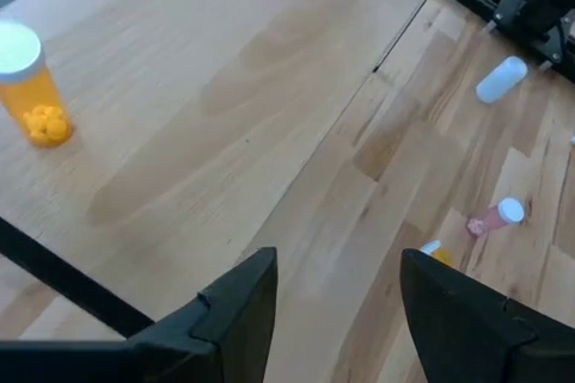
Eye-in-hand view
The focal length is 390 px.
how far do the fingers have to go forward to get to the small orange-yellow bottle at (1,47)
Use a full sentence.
Along the tool axis, the small orange-yellow bottle at (1,47) sits beyond the tool tip by 0.063 m.

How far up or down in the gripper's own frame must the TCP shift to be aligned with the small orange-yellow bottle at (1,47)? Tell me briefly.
It's 0.061 m up in the gripper's frame.

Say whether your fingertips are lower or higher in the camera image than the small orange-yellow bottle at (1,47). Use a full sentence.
The fingertips are lower in the camera image.

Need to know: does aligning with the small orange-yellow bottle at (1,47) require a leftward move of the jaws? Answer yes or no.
Yes.

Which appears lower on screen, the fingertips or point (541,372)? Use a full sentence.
Point (541,372) is lower in the photo.

